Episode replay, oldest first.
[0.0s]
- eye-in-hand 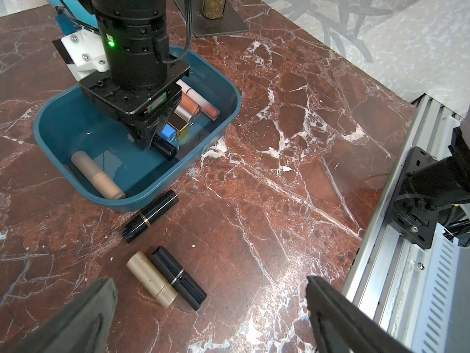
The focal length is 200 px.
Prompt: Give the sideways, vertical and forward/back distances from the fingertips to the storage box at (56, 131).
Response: 19.0 centimeters left, 2.3 centimeters up, 18.1 centimeters forward.

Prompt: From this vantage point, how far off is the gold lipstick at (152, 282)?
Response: 21.6 centimeters.

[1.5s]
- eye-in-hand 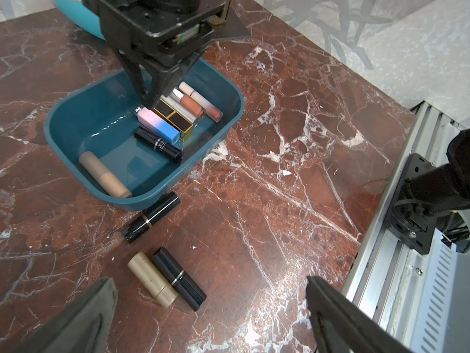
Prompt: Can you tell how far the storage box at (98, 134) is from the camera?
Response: 30.1 centimeters.

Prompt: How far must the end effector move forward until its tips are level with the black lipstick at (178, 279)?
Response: 8.9 centimeters.

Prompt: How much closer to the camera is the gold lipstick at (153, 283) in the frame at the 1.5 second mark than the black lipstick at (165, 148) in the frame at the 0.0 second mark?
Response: 6.6 centimeters.

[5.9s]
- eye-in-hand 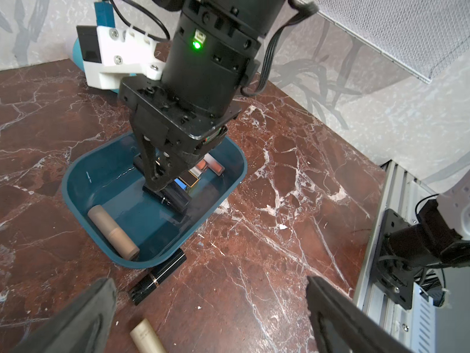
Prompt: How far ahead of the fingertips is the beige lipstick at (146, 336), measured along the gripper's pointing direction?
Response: 5.6 centimeters.

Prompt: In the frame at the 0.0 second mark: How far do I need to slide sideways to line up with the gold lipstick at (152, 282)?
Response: 6.2 centimeters left.

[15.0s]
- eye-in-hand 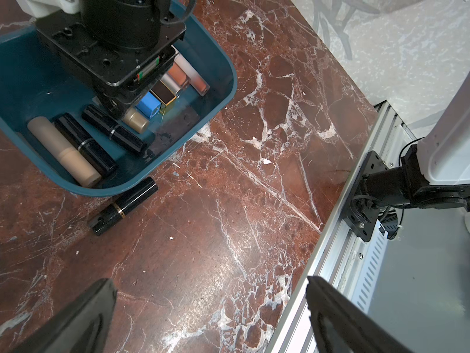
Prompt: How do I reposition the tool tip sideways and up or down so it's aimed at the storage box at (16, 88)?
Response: 19.4 centimeters left, 7.1 centimeters up.

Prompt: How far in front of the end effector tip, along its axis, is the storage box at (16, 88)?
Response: 15.3 centimeters.

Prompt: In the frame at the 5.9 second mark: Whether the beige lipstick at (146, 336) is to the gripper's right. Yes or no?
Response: No.

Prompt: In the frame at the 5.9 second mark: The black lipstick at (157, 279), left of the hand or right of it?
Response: Left.

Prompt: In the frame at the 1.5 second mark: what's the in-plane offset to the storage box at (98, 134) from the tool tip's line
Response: 16.7 centimeters left, 0.4 centimeters up.

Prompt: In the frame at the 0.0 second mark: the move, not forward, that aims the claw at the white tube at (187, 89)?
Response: 3.6 centimeters left, 5.8 centimeters up.

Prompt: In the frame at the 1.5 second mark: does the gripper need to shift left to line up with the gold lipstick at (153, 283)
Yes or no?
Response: Yes.

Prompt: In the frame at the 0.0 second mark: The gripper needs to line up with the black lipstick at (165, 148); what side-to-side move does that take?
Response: 6.3 centimeters left.

